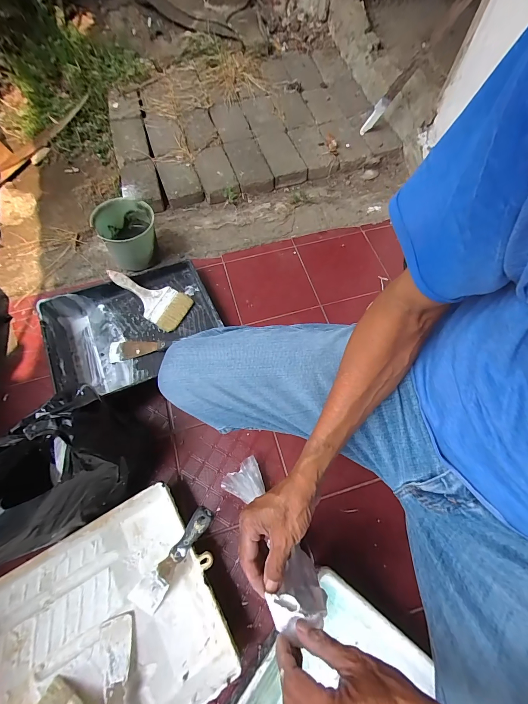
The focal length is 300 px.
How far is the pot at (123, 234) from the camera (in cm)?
75.9
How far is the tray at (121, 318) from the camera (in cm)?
67.6
